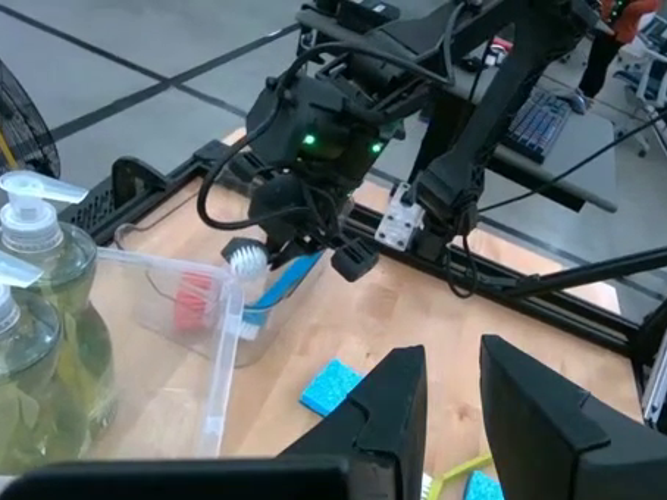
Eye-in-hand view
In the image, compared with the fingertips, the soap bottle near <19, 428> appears lower.
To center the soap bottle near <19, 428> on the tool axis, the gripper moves 230 millimetres to the left and 122 millimetres down.
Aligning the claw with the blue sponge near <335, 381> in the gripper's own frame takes 84 millimetres to the left and 230 millimetres down.
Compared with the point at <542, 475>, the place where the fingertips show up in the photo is higher.
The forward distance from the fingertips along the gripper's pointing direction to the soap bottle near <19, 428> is 125 millimetres.
